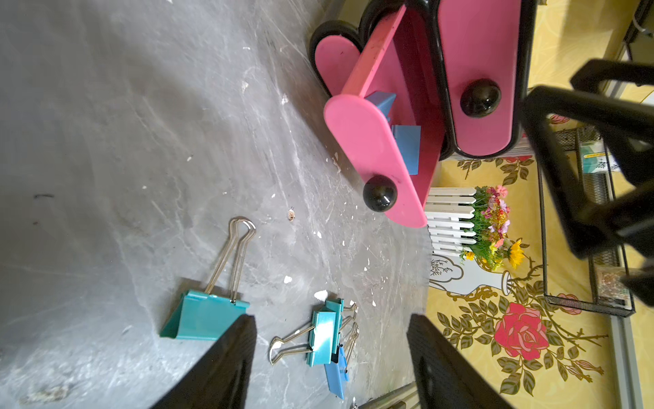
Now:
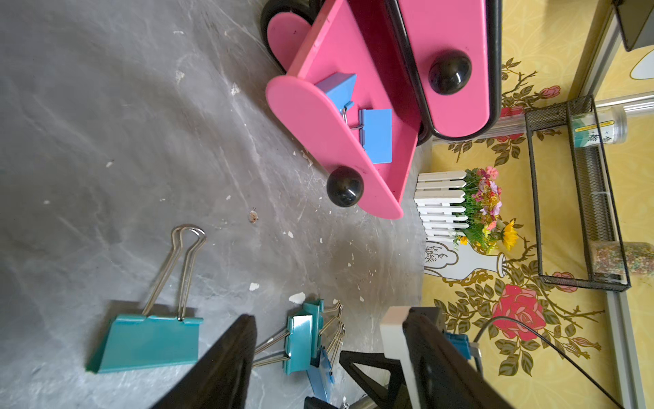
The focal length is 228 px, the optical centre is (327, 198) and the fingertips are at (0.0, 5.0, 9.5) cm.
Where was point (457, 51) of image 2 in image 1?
[489, 80]
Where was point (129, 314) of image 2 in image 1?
[197, 291]
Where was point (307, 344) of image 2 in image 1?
[329, 339]
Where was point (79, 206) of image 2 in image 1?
[166, 193]
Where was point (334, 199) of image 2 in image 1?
[369, 204]
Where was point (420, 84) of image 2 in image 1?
[450, 105]
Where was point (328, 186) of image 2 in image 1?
[364, 192]
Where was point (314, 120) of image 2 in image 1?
[365, 133]
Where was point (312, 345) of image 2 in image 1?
[333, 341]
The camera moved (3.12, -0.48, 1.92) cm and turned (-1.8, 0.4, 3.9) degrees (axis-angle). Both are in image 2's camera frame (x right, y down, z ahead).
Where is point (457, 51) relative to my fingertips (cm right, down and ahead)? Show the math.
In image 1: (489, 80)
Lens distortion: small
Without the rotation = (489, 80) rotated by (1.8, -0.4, -3.9) degrees = (481, 60)
Disparity in x = 481 - 457 = 24 px
Pixels from centre = 481 - 327 = 154 px
Depth = (focal length * move right - pixels from centre * move ahead) / disparity = (228 * 3.12 - 154 * 1.92) / 24 = (711.36 - 295.68) / 24 = 415.68 / 24 = 17.3 cm
Right of the camera ≈ 9.9 cm
Down from the camera ≈ -10.5 cm
From the fingertips = (right, down, depth) - fingertips = (9.9, -10.5, 17.3) - (0.0, 5.0, 9.5) = (9.9, -15.5, 7.8) cm
Is that point where the fingertips would close? no
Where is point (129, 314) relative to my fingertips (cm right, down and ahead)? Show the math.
In image 1: (197, 291)
Lens distortion: small
Without the rotation = (197, 291) rotated by (1.8, -0.4, -3.9) degrees = (203, 292)
Disparity in x = 203 - 129 = 74 px
Pixels from centre = 203 - 327 = -124 px
Depth = (focal length * move right - pixels from centre * move ahead) / disparity = (228 * 3.12 - (-124) * 1.92) / 74 = (711.36 - (-238.08)) / 74 = 949.44 / 74 = 12.8 cm
Right of the camera ≈ -11.2 cm
Down from the camera ≈ 6.1 cm
From the fingertips = (right, down, depth) - fingertips = (-11.2, 6.1, 12.8) - (0.0, 5.0, 9.5) = (-11.2, 1.1, 3.3) cm
Is that point where the fingertips would close? no
